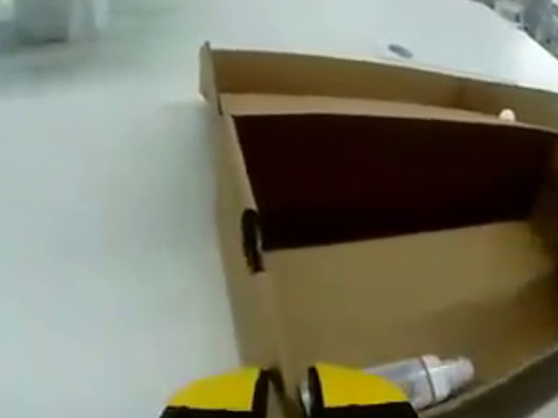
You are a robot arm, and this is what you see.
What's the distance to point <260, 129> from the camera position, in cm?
19.5 cm, roughly.
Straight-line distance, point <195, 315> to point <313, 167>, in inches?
Estimated: 4.3 in.
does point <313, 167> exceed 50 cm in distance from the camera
no
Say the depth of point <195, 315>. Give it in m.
It's roughly 0.206 m from the lens.
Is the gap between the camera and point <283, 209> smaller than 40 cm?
yes
